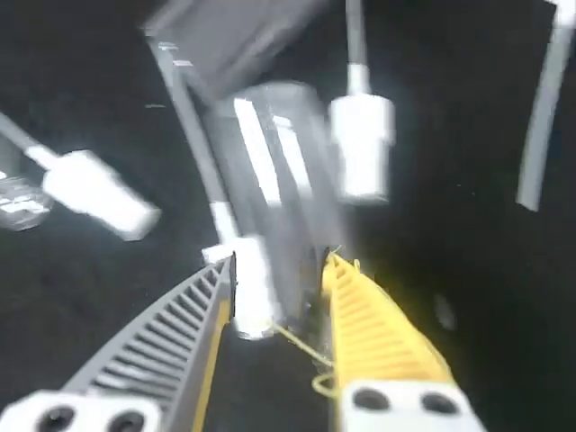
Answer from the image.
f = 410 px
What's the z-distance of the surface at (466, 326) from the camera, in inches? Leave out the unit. 7.4
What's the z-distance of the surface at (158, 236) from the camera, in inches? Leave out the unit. 8.8
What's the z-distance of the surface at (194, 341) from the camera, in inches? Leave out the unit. 3.9
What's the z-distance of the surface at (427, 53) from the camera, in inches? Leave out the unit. 8.3
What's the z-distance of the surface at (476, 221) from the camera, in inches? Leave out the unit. 7.6
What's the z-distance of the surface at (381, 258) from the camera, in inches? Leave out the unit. 7.8
